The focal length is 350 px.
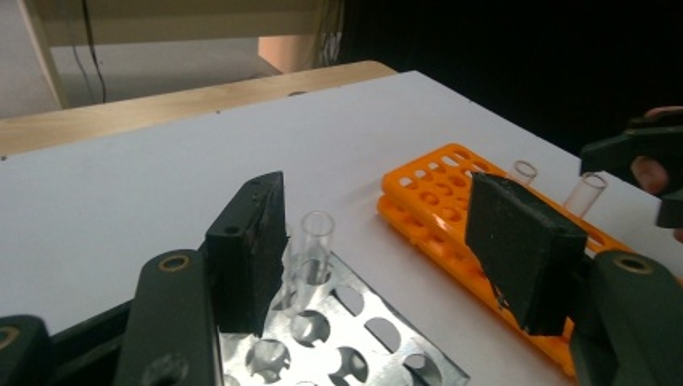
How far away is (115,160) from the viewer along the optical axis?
32.9cm

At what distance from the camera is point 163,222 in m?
0.28

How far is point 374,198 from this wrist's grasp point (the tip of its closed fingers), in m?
0.24

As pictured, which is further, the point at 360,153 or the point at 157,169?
the point at 360,153

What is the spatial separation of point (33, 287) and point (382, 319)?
0.23 metres

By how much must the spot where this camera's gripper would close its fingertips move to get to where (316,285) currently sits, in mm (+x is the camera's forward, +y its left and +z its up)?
(67, 22, -45)

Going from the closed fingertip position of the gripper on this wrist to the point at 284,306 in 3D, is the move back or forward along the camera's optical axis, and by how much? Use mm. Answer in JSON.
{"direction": "forward", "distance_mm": 55}

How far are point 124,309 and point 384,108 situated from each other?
48.5cm

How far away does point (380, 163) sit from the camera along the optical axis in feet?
1.33

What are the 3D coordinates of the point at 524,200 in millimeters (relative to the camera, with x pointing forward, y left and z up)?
(83, -44, -2)

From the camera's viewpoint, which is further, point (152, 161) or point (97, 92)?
point (97, 92)

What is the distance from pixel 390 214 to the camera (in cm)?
31.0

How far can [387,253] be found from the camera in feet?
0.99

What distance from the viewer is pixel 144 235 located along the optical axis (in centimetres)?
27.0

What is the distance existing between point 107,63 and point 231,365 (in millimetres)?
2240

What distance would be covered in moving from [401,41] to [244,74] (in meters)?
1.03

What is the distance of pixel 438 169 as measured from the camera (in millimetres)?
336

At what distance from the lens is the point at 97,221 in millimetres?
272

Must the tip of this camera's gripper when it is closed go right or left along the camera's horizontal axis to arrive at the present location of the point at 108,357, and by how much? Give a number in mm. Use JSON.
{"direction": "left", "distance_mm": 49}

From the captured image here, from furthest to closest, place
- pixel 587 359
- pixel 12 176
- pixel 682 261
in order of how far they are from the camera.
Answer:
pixel 682 261 → pixel 12 176 → pixel 587 359

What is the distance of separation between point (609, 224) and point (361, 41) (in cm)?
129.3

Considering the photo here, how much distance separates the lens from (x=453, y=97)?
593mm

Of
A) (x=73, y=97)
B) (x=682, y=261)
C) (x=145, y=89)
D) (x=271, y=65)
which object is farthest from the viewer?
(x=271, y=65)

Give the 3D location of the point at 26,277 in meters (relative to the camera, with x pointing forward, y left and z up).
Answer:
(0.228, 0.207, -0.056)

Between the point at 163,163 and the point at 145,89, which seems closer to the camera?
the point at 163,163

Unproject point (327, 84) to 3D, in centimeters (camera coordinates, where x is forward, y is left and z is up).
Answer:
(58.7, 2.3, 18.3)

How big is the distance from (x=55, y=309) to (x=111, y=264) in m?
0.04
